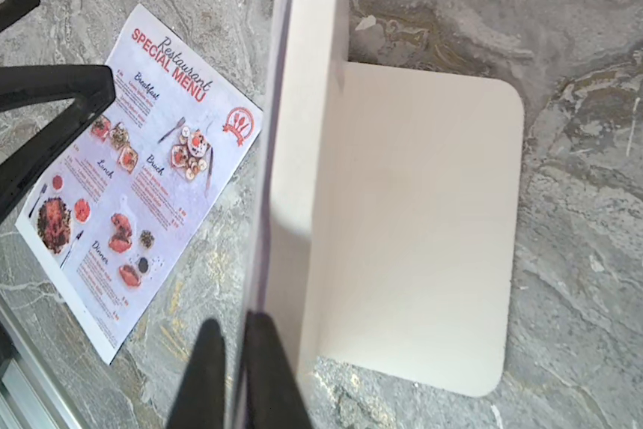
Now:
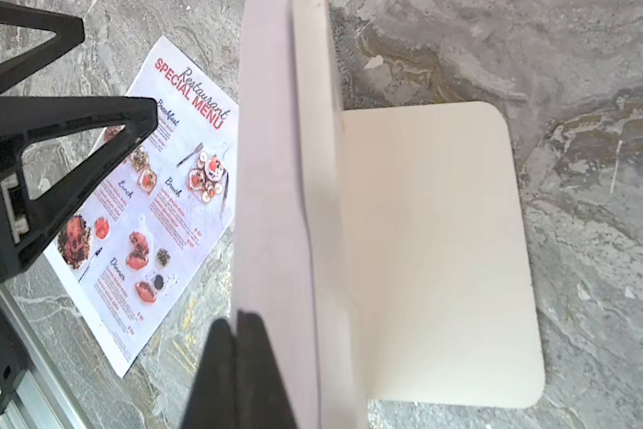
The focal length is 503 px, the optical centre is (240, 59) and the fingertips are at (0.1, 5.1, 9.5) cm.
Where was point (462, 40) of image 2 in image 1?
out of view
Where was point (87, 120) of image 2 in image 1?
[21, 94]
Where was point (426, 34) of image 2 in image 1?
out of view
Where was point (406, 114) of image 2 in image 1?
[405, 79]
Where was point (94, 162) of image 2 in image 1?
[37, 144]
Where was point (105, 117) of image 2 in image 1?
[46, 91]
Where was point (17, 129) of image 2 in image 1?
out of view
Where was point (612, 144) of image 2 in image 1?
[628, 102]
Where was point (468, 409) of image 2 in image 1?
[472, 390]
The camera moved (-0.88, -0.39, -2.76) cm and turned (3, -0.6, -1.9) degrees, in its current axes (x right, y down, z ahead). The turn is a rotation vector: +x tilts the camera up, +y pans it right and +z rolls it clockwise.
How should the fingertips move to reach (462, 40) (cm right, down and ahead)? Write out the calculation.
Same point in image 1: out of view, so can't triangulate
Estimated depth ≈ 30.9 cm
Right of the camera ≈ 13.8 cm
Down from the camera ≈ -1.1 cm
From the fingertips = (right, down, depth) - fingertips = (13.8, -1.1, 30.9) - (0.1, 5.1, 9.5) = (13.7, -6.2, 21.4) cm
Between the fingers? no
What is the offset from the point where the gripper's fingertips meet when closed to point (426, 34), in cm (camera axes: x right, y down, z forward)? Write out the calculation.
Same point in image 1: out of view, so can't triangulate
Estimated depth ≈ 32.0 cm
Right of the camera = (x - centre x) × depth / focal length = (426 - 240) × 32.0 / 503 = 11.8 cm
Down from the camera = (y - centre y) × depth / focal length = (34 - 59) × 32.0 / 503 = -1.6 cm
From the fingertips = (right, down, depth) - fingertips = (11.8, -1.6, 32.0) - (0.1, 5.1, 9.5) = (11.7, -6.7, 22.5) cm
Between the fingers? no
